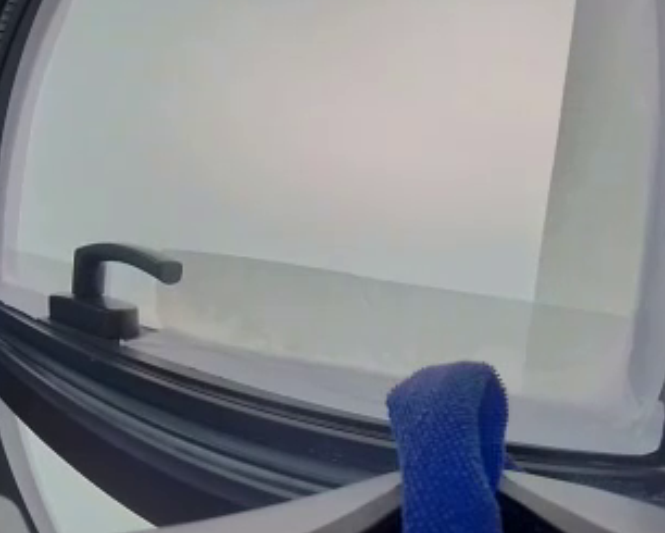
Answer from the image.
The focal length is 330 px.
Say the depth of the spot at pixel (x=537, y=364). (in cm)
13.8 centimetres
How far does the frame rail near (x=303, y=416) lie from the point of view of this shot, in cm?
14.2 centimetres
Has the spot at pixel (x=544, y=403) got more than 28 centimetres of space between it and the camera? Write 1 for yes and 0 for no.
0
